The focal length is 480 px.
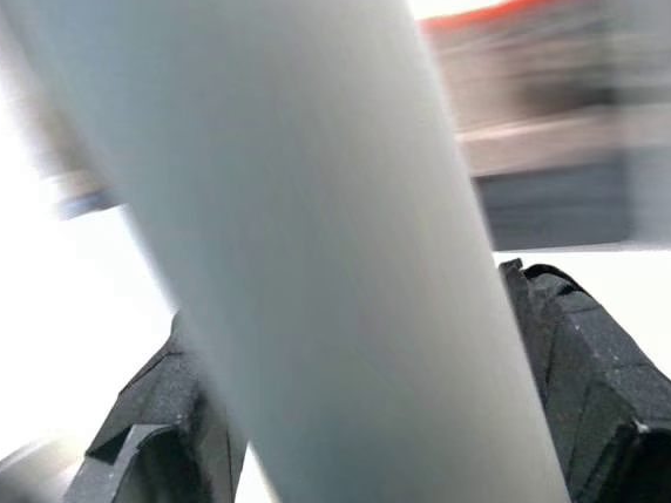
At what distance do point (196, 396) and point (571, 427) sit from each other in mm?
54

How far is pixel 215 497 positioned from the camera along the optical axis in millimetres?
69

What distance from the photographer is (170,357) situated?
0.071 metres

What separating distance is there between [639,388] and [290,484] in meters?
0.047

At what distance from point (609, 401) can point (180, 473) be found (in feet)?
0.189

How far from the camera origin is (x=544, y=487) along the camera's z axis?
2.48 inches

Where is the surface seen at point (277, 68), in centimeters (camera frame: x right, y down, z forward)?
(-0.6, -2.0, 5.1)

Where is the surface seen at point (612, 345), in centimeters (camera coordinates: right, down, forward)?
(4.0, 1.4, 6.7)

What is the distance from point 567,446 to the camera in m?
0.070

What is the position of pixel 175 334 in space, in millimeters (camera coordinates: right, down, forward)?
(-26, 14, 77)

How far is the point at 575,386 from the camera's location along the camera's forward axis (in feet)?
0.224

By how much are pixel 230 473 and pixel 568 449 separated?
0.051 meters

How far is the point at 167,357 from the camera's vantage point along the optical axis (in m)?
0.071

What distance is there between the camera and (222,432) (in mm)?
68

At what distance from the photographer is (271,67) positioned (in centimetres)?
5.1

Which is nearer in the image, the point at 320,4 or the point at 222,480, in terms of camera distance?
the point at 320,4

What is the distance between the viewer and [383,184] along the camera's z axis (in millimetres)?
53
